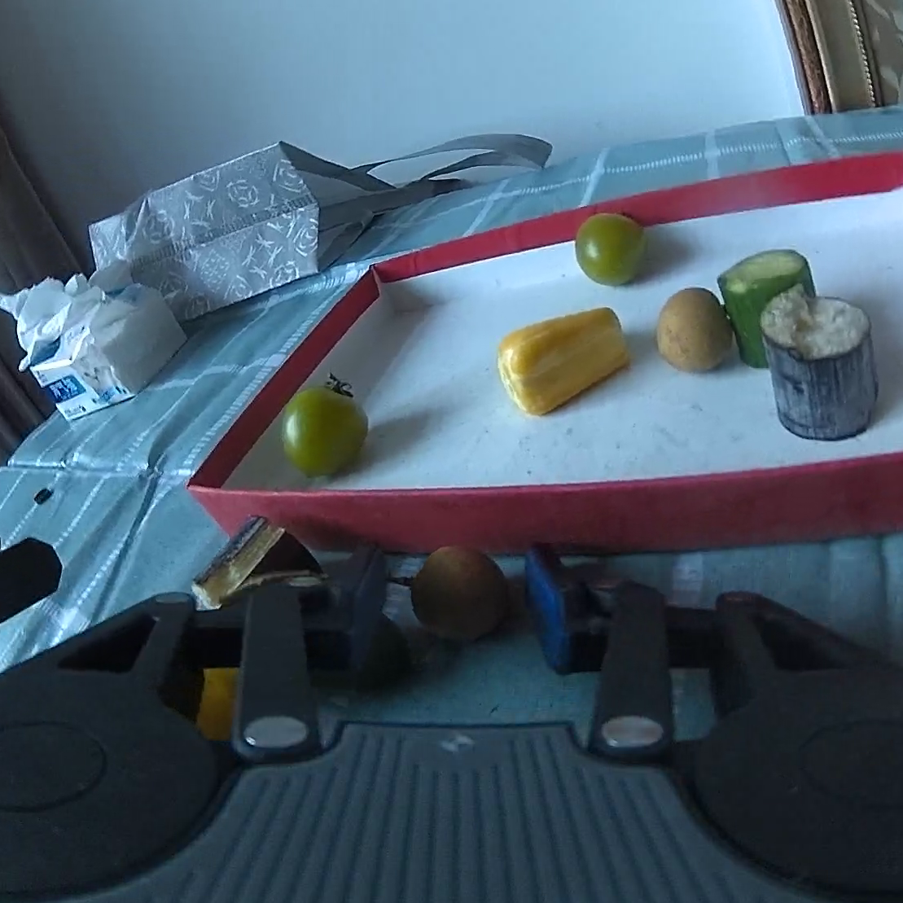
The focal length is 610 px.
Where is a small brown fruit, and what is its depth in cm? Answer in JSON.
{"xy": [458, 593], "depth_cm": 14.9}
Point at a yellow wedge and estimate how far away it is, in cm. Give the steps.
Pixel: (563, 357)
Edges: (546, 320), (580, 394)
Span in pixels = sqrt((580 - 546)**2 + (394 - 320)**2) = 81 px
Real span ~ 3.0 cm
Depth = focal length * real span / span in pixels = 610 * 3.0 / 81 = 22.6 cm
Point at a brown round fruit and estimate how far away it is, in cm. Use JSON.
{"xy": [694, 327], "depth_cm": 19.3}
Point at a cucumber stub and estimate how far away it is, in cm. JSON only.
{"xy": [762, 291], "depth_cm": 17.2}
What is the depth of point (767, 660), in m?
0.066
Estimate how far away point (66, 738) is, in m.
0.048
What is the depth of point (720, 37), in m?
0.487
